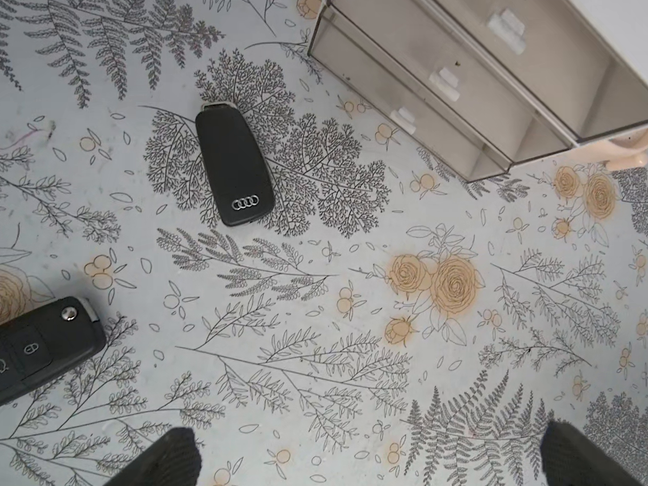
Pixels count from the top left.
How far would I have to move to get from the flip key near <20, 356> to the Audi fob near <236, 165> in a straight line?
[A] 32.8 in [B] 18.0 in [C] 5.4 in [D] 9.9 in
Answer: C
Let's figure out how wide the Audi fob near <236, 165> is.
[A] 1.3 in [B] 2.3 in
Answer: A
